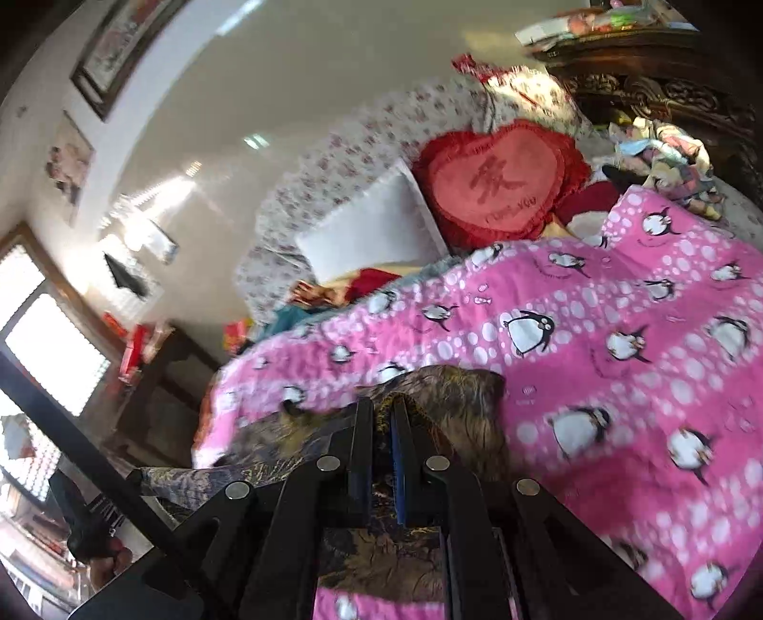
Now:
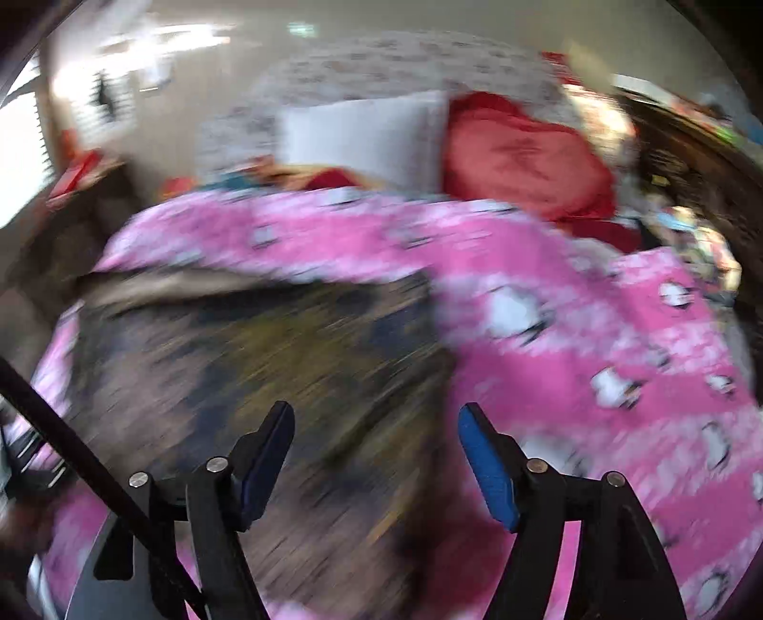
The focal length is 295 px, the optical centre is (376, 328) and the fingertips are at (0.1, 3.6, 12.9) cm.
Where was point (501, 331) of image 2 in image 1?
[523, 349]
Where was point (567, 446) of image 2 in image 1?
[591, 407]
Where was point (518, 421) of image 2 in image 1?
[554, 407]
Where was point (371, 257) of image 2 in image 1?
[422, 339]
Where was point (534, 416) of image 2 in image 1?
[565, 398]
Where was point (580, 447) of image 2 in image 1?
[605, 404]
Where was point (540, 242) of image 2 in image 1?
[529, 261]
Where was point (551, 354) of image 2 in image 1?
[564, 346]
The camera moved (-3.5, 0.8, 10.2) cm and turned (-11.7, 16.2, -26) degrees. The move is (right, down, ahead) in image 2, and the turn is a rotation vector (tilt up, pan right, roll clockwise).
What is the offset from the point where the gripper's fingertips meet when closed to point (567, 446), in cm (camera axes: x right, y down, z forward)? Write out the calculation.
In image 1: (591, 407)
Lens distortion: large, but it has little effect on this depth
Without the rotation = (591, 407) rotated by (11.7, -16.2, 26) degrees = (445, 395)
Parallax in x = 445 − 567 = -122 px
Pixels from centre = 445 − 376 = 69 px
Depth = (focal length × move right − pixels from centre × move ahead) / parallax = (295 × (-3.5) − 69 × 10.2) / (-122) = (-1032.5 − 703.8) / (-122) = -1736.3 / (-122) = 14.2 cm
Right of the camera ≈ 11.7 cm
Down from the camera ≈ 7.2 cm
From the fingertips = (right, down, depth) − fingertips = (11.7, 7.2, 14.2) − (0.1, 3.6, 12.9) = (11.6, 3.6, 1.3) cm
Between the fingers? no
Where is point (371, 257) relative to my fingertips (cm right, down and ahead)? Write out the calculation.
In image 1: (422, 339)
Lens distortion: small
Without the rotation = (422, 339) rotated by (11.7, -16.2, 26) degrees = (345, 280)
Parallax in x = 345 − 371 = -26 px
Pixels from centre = 345 − 376 = -31 px
Depth = (focal length × move right − pixels from centre × move ahead) / parallax = (295 × (-3.5) − (-31) × 10.2) / (-26) = (-1032.5 − (-316.2)) / (-26) = -716.3 / (-26) = 27.5 cm
Right of the camera ≈ -0.5 cm
Down from the camera ≈ -6.8 cm
From the fingertips = (right, down, depth) − fingertips = (-0.5, -6.8, 27.5) − (0.1, 3.6, 12.9) = (-0.6, -10.4, 14.6) cm
Between the fingers? no
